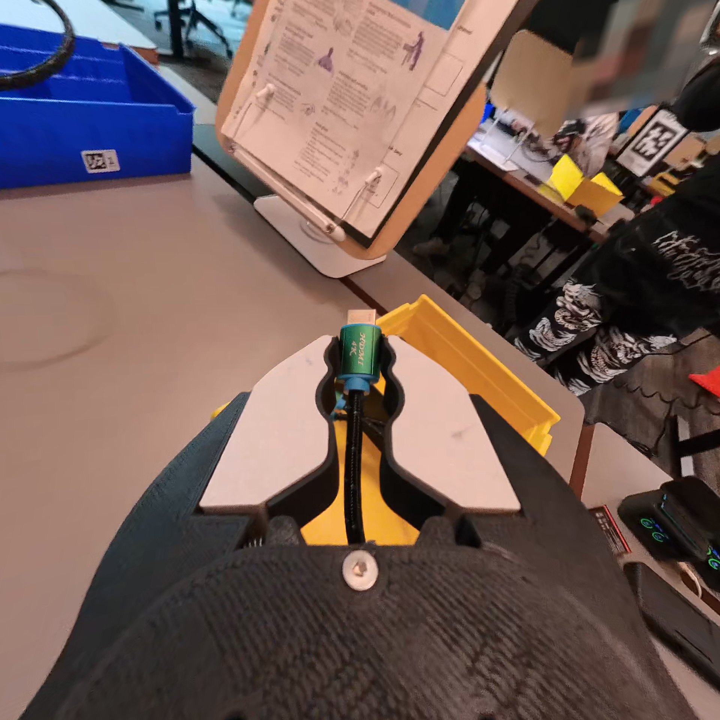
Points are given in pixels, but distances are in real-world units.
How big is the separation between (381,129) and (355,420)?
0.39m

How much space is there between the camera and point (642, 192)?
2.58m

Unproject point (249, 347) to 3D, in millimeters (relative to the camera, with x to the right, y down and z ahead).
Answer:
(-137, -16, 376)

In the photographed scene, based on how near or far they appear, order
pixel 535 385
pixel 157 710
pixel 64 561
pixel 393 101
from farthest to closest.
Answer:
pixel 535 385 > pixel 393 101 > pixel 64 561 > pixel 157 710

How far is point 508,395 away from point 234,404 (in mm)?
346

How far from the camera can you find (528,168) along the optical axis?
142.7 centimetres

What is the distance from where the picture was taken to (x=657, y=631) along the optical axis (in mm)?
335

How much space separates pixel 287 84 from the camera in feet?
1.30

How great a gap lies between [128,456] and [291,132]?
42.8cm

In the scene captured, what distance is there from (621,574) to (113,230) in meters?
0.56

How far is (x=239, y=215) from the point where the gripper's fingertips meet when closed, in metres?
0.49

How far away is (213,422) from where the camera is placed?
0.275ft

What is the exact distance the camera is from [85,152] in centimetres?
41.4

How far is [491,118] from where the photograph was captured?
5.945 feet

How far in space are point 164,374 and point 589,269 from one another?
1367 mm

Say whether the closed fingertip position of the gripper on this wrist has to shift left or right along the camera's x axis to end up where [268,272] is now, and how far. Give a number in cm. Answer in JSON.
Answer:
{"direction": "left", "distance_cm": 14.0}

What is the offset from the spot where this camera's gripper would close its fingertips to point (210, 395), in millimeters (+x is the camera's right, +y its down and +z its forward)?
(-161, 46, 181)

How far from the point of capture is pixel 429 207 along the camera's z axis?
2.51 meters

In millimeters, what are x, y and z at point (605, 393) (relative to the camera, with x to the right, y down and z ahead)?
(1493, 206, 1838)

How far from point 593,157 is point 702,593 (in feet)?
6.27

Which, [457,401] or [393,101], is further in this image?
[393,101]

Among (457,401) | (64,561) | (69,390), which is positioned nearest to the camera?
(457,401)

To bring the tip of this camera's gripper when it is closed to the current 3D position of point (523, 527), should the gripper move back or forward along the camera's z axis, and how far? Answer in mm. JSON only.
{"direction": "back", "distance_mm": 85}

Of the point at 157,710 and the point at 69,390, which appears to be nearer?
the point at 157,710

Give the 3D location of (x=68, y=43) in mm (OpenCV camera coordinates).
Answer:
(-198, -216, 206)

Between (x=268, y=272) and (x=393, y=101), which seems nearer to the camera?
(x=393, y=101)

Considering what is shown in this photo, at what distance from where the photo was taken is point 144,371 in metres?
0.32
